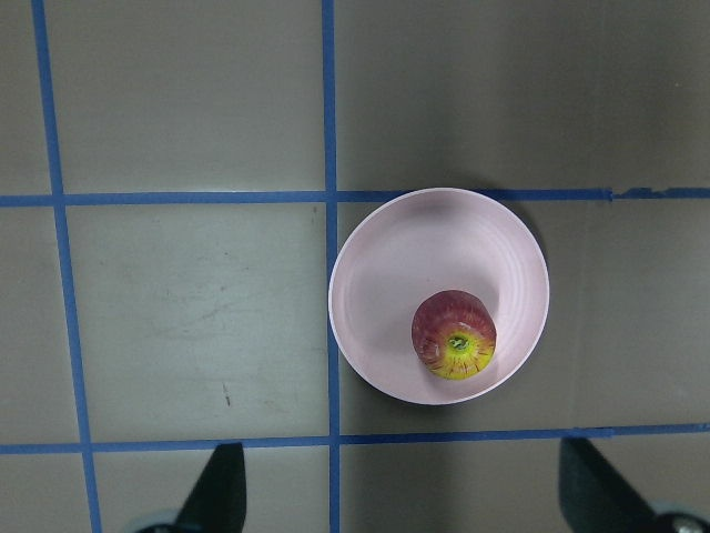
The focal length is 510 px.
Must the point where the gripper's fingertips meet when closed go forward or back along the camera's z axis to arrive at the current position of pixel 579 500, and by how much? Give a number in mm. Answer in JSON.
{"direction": "back", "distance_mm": 27}

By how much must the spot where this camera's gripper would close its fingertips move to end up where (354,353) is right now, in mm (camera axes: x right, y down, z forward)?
(-17, 23, 317)

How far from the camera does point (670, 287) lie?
49.7 centimetres

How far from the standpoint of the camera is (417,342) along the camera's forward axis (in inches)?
17.17

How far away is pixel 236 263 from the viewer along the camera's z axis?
1.554 feet

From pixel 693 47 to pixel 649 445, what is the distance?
0.389 m

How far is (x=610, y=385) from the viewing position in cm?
51.5

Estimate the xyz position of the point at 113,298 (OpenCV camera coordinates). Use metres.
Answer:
(-0.228, 0.030, 0.474)

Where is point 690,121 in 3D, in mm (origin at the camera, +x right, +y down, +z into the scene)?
(302, -131, 466)

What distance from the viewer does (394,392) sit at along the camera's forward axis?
1.573ft

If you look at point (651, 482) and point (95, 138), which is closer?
point (95, 138)

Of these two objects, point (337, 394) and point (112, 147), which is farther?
point (337, 394)

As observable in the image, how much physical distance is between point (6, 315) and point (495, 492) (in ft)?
1.668

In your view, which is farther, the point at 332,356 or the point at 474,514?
the point at 474,514

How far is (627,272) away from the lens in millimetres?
492

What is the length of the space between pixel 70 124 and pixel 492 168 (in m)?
0.373

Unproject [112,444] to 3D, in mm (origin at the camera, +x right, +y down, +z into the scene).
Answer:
(-243, 176, 503)

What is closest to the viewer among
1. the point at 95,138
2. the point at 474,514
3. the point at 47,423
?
the point at 95,138

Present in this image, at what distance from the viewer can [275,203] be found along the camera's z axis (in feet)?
1.525

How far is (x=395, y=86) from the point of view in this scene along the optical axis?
1.475ft

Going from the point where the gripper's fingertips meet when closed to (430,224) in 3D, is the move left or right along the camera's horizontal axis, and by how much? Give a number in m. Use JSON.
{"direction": "right", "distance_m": 0.053}

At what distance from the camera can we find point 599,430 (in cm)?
52.4

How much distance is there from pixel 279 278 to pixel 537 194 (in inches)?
9.90

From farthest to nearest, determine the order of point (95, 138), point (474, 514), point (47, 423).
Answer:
point (474, 514) > point (47, 423) > point (95, 138)

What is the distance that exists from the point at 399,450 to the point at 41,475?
356 mm

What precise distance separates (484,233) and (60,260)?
388 mm

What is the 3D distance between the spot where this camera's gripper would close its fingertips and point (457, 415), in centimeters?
37.5
